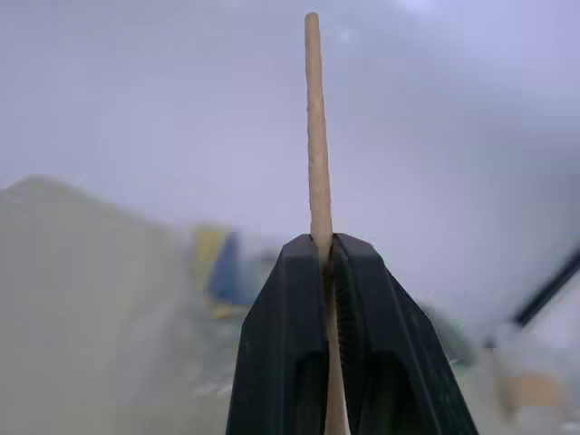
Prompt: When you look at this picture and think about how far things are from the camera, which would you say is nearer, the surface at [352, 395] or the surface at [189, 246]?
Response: The surface at [352, 395]

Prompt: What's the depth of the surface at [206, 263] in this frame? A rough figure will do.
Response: 45 cm

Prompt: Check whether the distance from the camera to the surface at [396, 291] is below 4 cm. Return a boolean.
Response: False

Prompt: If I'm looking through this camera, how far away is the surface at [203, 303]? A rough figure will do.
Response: 40 cm

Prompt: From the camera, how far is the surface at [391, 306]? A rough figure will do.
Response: 7 cm

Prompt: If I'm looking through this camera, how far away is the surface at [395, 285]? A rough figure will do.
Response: 7 cm

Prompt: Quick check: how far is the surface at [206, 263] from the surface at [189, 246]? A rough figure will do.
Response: 4 cm

